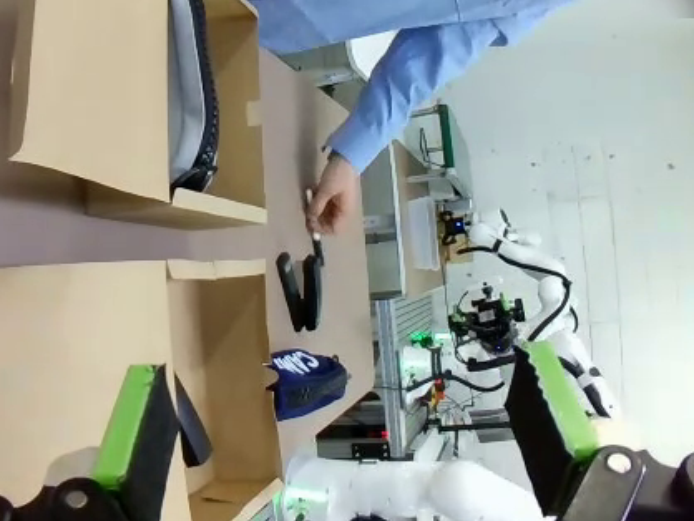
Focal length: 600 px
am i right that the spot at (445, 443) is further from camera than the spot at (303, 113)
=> Yes
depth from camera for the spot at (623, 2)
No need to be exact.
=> About 3.4 metres
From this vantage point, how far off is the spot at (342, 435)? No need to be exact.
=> About 2.5 metres
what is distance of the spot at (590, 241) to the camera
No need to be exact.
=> About 3.5 metres
